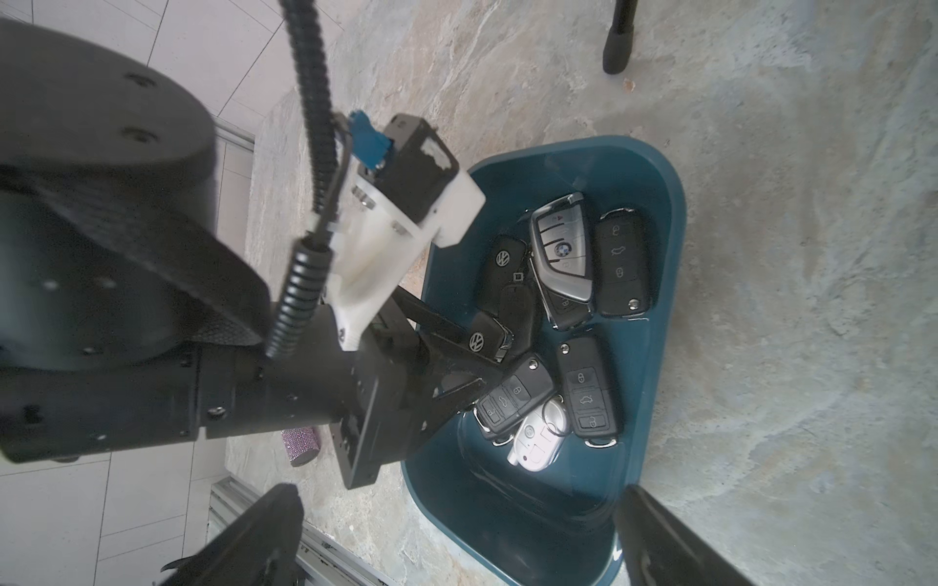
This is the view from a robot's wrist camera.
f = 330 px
(1) From the camera's view, does the white fob add to the count of things on the gripper's left side?
Solution: no
(2) With the picture turned half a revolution, where would the white fob lie relative to the gripper, right or left?
Solution: left
